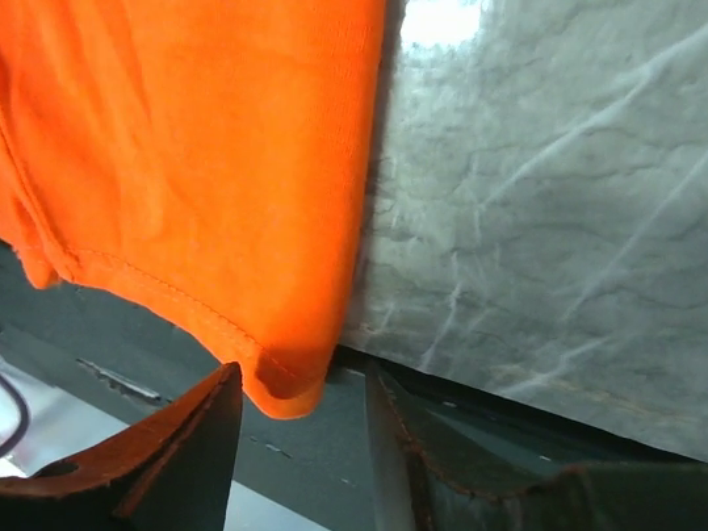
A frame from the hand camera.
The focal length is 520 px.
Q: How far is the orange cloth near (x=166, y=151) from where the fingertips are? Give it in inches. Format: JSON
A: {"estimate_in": 2.8}
